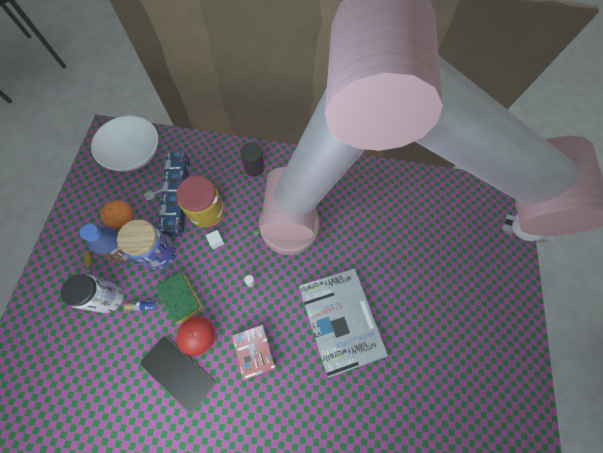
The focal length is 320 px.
Question: Of the bowl at x=124, y=143 and the phone at x=177, y=374, is the latter farther from the camera?
Answer: no

Question: At what distance from the camera does point x=319, y=217 appear, in inches? Round it.
Answer: about 30 inches

Question: What's the z-distance of the battery at x=141, y=306 from the camera, in inches? Round it.
Answer: about 26 inches

Question: Of the box at x=169, y=203 and point x=95, y=76, which one is farther from the camera?
Answer: point x=95, y=76

Question: Which of point x=164, y=262 and point x=395, y=110 is at the greater distance from the camera?
Answer: point x=164, y=262

Question: Q: distance between the bowl at x=124, y=143 and point x=164, y=262, in inches? Round it.
Answer: about 14 inches

